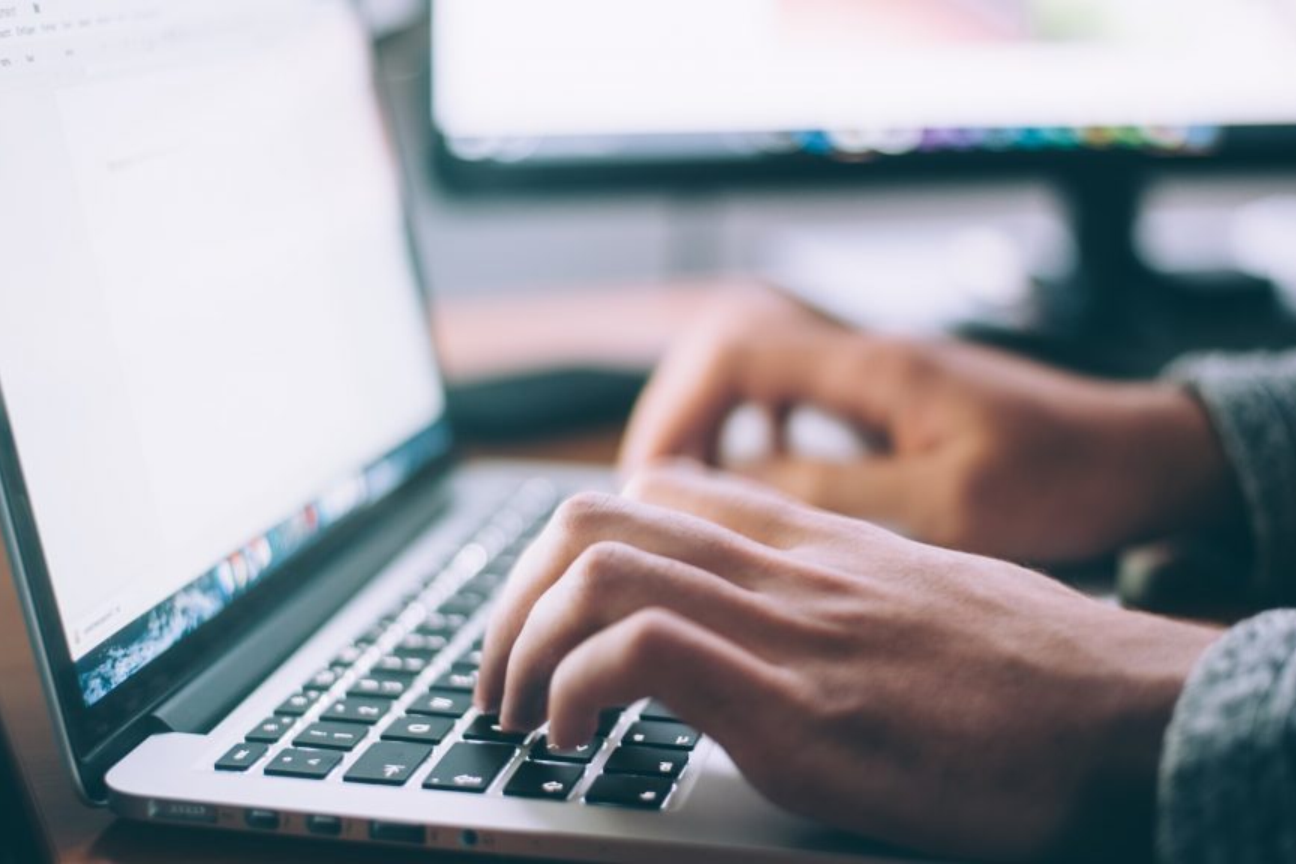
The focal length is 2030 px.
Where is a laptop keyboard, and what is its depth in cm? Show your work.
Location: (435, 714)
Edges: (248, 729), (696, 734)
Apparent size = sqrt((696 - 248)^2 + (734 - 729)^2) = 448 px
Real size ≈ 10.5 cm
Depth = focal length * real size / apparent size = 2030 * 10.5 / 448 = 47.6 cm
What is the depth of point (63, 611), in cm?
46.2
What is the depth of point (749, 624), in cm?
45.1
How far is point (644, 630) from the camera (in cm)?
43.3
